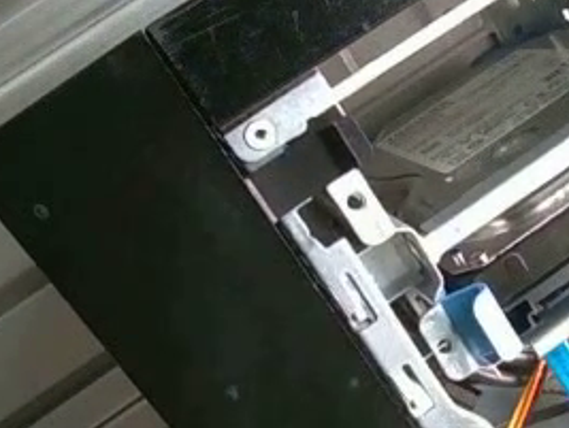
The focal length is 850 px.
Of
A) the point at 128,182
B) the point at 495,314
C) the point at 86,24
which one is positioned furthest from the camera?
the point at 86,24

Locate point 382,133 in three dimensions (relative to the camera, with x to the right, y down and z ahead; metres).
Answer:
(0.036, -0.029, 0.303)

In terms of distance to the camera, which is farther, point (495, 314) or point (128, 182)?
point (495, 314)

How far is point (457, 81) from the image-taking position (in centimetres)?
30.7

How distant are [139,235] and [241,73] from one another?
31 mm

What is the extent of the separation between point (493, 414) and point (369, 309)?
8.08 inches

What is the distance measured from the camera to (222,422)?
0.149 metres

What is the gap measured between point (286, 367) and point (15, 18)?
0.644 feet

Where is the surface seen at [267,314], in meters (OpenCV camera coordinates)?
(-0.003, 0.017, 0.146)

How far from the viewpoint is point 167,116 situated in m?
0.137

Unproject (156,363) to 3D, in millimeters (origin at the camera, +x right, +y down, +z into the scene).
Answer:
(-21, 25, 145)

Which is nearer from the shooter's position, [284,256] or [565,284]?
[284,256]

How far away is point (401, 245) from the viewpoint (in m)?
0.172

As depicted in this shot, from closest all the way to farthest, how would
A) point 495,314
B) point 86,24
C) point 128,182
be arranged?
point 128,182 < point 495,314 < point 86,24

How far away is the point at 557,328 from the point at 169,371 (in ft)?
0.284

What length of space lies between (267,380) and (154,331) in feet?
0.070

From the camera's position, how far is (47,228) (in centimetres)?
13.8

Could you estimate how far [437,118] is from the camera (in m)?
0.275

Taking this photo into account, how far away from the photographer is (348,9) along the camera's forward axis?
0.139 m

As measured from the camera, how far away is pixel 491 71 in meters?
0.287

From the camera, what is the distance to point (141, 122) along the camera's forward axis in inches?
5.40

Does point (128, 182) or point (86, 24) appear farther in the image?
point (86, 24)
